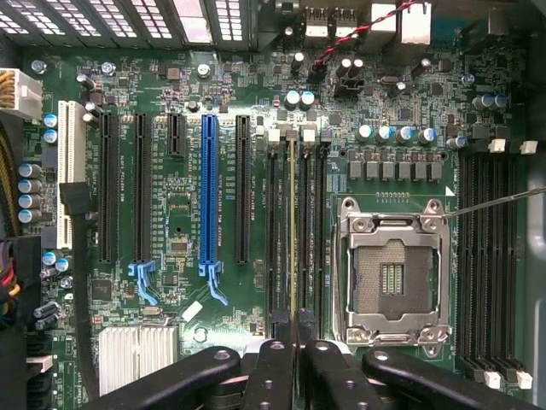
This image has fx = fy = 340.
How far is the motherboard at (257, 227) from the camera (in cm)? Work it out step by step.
Actual size ≈ 32.0 cm
Opposite edges: (24, 229), (524, 226)
Apparent size = sqrt((524 - 24)^2 + (229 - 226)^2) = 500 px
Distance = focal length * actual size / apparent size = 340 * 32.0 / 500 = 21.8 cm
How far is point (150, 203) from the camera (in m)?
0.207
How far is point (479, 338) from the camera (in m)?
0.214
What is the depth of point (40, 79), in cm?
20.5
